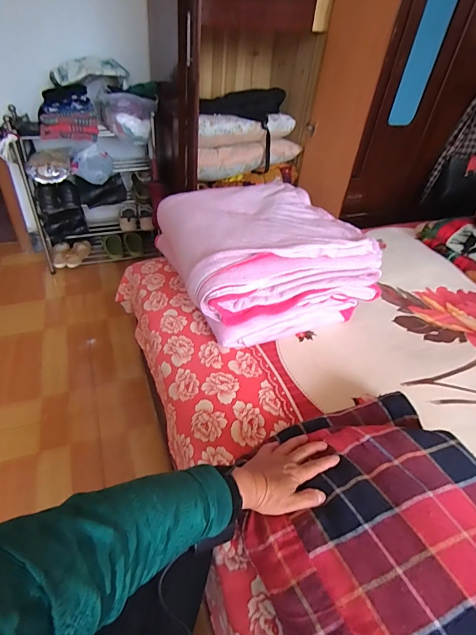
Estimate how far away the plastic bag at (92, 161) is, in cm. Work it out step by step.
Opposite edges: (77, 152), (108, 180)
True span ~ 18.6 cm
Span in pixels = sqrt((108 - 77)**2 + (180 - 152)**2) = 42 px
Focal length ~ 350 px
Depth = focal length * true span / span in pixels = 350 * 18.6 / 42 = 155.0 cm
